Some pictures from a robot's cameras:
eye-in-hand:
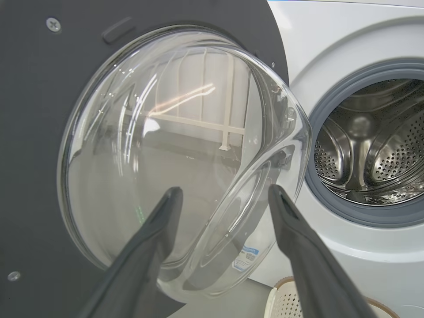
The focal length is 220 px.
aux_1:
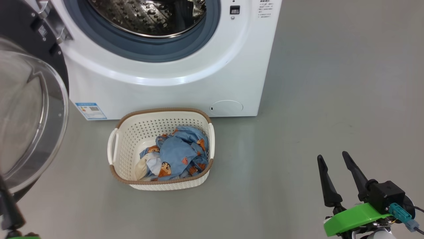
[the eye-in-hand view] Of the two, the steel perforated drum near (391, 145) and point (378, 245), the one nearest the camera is point (378, 245).
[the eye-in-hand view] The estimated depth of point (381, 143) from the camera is 24in.
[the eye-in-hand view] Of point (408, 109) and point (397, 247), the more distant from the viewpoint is point (408, 109).
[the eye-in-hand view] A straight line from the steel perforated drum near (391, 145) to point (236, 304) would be 25in long.
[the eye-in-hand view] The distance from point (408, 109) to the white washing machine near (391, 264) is 17in.
